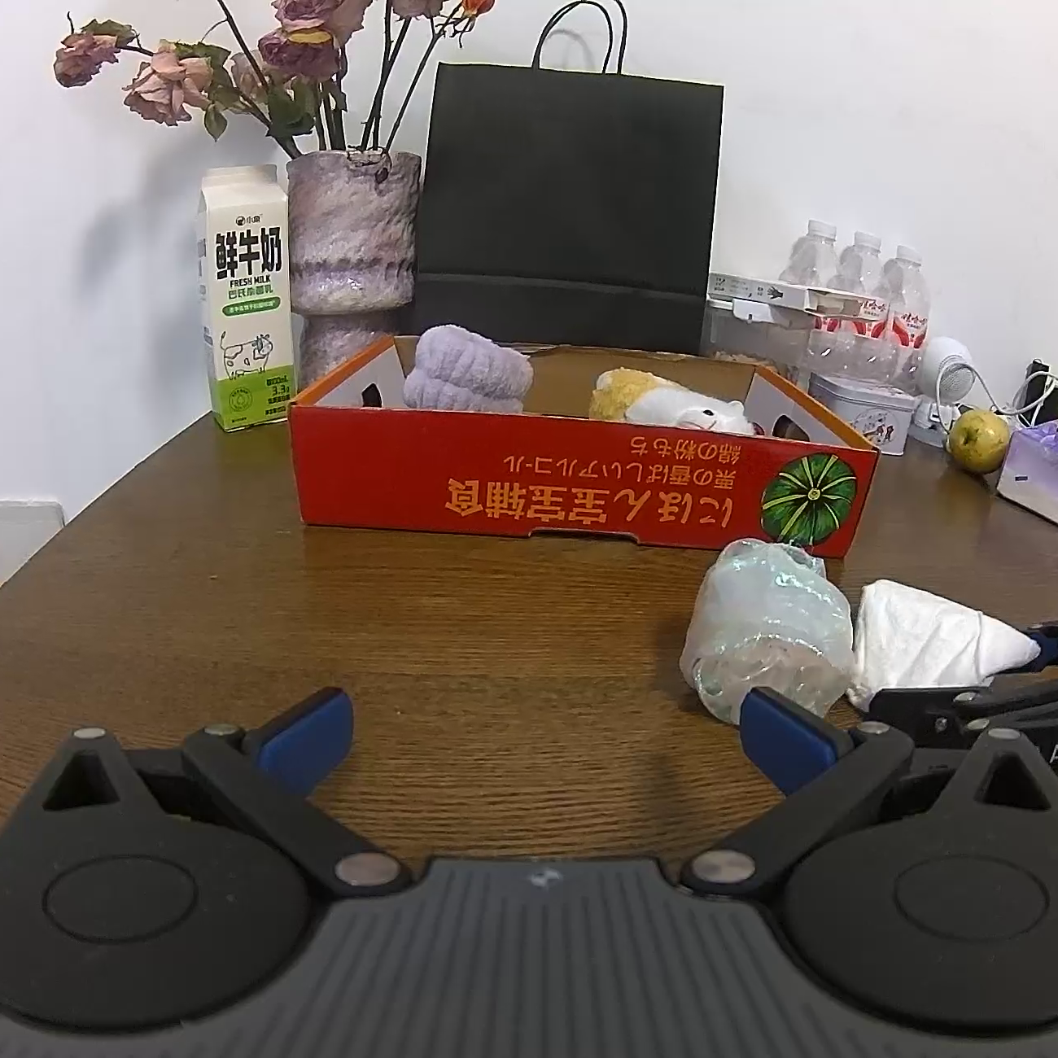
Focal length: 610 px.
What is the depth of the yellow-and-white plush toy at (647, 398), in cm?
40.4
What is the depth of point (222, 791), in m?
0.072
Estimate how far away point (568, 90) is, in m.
0.411
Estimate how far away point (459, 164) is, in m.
0.438
